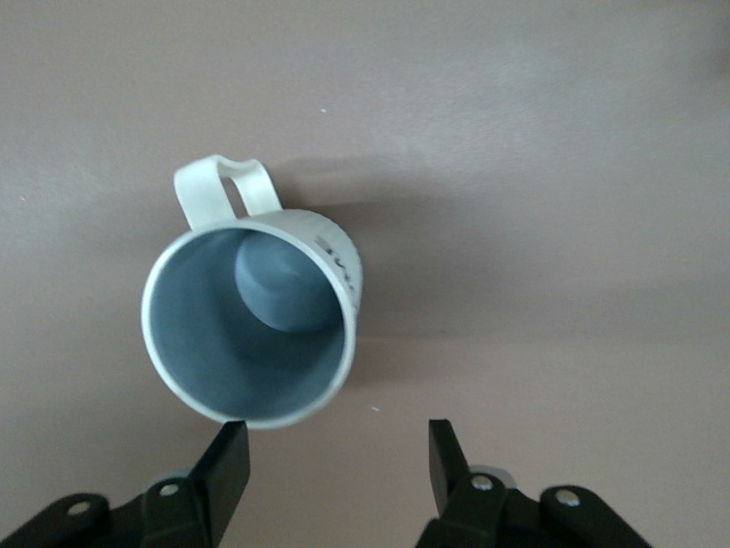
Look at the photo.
For a student exercise: find the displacement, in the gripper frame, from the fingertips to the mug at (251, 327).
[A] left: 5.6 centimeters, then up: 1.9 centimeters, then forward: 9.7 centimeters
[B] right: 5.6 centimeters, then up: 1.9 centimeters, then forward: 9.7 centimeters
A
